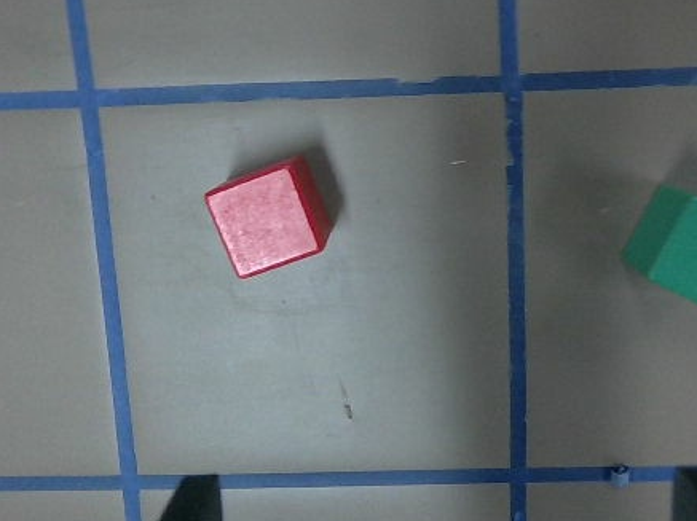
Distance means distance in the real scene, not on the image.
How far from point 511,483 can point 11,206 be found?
340 millimetres

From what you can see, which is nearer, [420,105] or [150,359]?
[420,105]

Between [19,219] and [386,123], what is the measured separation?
0.220 metres

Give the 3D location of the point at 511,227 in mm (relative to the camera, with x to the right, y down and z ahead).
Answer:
(94, -19, 421)

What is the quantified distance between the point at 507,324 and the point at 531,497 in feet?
0.372

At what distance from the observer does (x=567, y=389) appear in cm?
44.2

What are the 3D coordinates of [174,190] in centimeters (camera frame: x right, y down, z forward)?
(-10.0, -4.1, 42.9)

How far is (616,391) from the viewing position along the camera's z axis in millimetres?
440

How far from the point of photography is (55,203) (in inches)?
17.10

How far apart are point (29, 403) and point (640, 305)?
1.219ft

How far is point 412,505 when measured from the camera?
0.466 meters

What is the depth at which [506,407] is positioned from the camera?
0.447 m

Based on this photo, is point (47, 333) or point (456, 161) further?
point (47, 333)

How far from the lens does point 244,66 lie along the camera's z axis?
16.11 inches

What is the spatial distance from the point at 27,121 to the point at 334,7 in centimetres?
18.5

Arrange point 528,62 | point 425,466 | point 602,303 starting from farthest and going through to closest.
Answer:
point 425,466
point 602,303
point 528,62

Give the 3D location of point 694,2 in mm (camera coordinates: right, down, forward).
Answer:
(187, -140, 386)

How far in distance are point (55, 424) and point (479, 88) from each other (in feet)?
1.067

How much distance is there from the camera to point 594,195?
0.413 metres

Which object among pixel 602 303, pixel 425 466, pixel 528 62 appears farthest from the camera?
pixel 425 466

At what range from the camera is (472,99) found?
0.405 metres

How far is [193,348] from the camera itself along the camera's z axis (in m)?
0.451

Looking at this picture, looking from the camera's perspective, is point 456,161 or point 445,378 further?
point 445,378
